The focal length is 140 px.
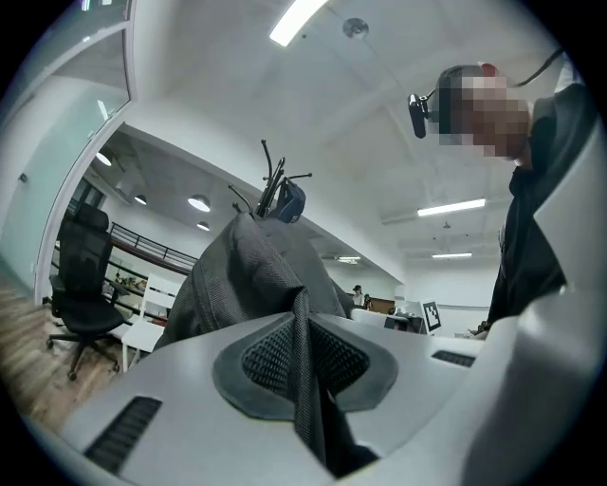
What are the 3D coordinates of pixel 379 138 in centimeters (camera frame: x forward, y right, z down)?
(199.7, 139.3, -183.9)

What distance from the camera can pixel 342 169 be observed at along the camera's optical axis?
2883mm

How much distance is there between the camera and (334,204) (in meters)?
2.792

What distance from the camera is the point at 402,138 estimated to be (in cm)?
182.1

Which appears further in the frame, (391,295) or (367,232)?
(391,295)

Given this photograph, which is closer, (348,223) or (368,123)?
(368,123)

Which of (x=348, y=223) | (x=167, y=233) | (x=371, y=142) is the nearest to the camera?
(x=371, y=142)

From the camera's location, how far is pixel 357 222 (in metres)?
3.212

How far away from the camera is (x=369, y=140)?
2.099 meters

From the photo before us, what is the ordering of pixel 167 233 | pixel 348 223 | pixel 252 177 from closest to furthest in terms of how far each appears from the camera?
pixel 252 177 < pixel 348 223 < pixel 167 233

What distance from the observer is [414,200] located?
283.8cm

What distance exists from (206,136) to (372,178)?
3.158 metres

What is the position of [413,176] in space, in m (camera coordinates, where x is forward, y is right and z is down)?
(2.347, 2.345, -1.375)

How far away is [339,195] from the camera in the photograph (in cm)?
290.6

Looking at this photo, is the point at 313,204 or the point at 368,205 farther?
the point at 368,205

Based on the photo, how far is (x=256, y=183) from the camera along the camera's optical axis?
1776 mm

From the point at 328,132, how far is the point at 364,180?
1355mm

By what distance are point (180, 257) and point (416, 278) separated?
32.410ft

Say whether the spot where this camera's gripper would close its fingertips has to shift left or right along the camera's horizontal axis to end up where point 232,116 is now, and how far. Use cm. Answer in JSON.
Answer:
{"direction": "left", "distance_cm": 101.3}

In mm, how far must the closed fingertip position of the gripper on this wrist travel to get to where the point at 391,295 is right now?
6287

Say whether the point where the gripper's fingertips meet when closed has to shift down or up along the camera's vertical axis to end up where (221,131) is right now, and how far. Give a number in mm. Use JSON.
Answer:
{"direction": "up", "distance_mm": 1575}

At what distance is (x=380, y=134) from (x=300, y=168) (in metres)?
1.559

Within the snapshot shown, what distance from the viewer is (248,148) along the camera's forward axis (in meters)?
1.751

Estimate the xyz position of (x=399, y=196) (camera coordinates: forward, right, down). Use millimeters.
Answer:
(2924, 2362, -1107)

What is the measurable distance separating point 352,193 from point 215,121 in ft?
9.912

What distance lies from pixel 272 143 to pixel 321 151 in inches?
42.78

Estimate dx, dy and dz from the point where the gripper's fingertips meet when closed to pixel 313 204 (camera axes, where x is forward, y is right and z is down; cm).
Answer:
(230.5, 21.2, -70.8)
